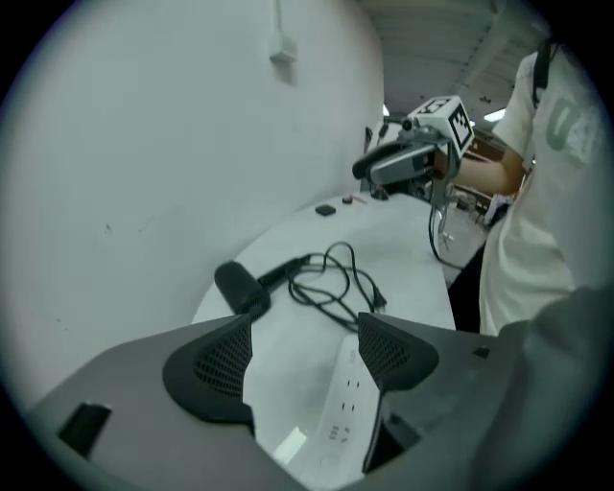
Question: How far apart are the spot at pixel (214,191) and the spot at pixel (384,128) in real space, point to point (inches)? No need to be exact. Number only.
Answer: 26

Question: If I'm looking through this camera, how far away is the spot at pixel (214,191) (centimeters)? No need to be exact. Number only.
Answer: 29

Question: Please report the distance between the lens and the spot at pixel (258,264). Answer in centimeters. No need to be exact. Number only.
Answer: 34

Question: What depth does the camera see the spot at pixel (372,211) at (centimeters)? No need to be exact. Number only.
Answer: 51

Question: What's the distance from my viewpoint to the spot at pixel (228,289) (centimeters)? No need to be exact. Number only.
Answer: 22

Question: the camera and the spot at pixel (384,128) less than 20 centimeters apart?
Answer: No

